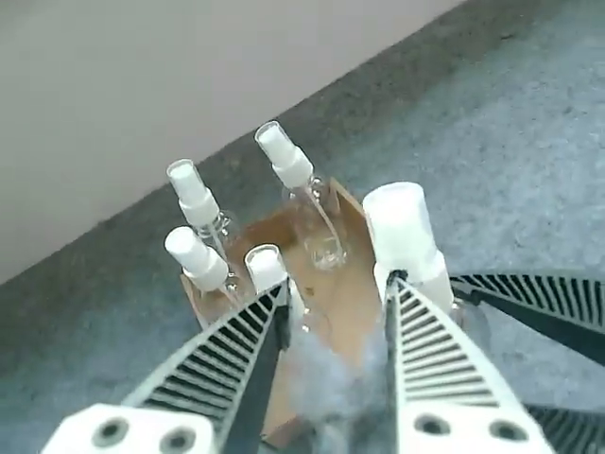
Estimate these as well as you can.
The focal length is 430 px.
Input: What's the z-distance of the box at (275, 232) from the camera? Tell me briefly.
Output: 378mm.
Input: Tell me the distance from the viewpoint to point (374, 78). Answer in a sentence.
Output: It's 502mm away.
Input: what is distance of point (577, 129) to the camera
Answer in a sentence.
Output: I'd say 386mm.
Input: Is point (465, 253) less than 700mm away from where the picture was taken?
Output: yes
